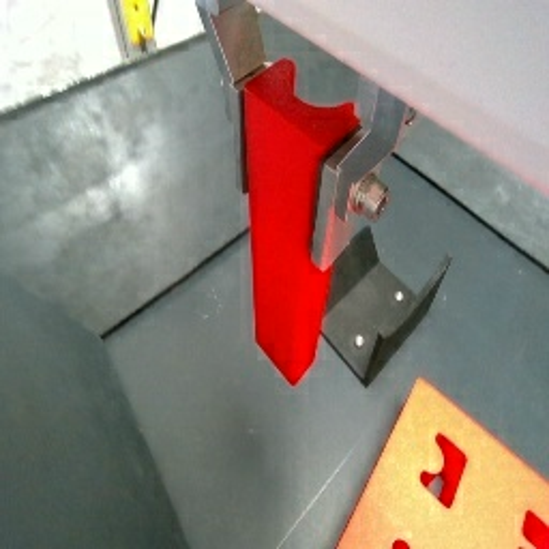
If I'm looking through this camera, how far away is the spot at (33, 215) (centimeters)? 36.0 cm.
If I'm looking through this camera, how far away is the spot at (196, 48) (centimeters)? 45.1 cm.
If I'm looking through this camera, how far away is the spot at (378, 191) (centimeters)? 11.1 cm.
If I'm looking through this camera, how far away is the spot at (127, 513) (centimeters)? 26.5 cm.
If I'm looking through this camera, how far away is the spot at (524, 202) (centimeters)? 46.4 cm.
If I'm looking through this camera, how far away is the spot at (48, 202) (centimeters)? 36.7 cm.
